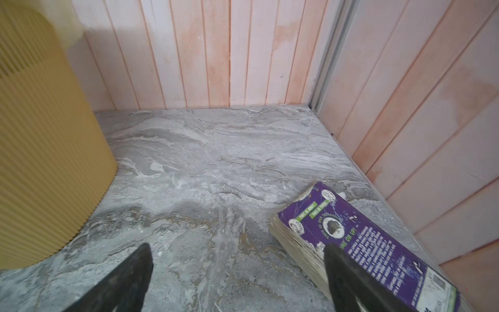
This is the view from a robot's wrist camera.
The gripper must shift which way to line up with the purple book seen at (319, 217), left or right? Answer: Right.
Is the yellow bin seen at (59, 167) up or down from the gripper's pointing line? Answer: Down.
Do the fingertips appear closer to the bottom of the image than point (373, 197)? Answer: Yes.
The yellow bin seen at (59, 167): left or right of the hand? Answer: Left.
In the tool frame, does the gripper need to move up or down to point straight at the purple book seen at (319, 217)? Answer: Down.
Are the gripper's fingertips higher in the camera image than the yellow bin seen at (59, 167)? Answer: No.
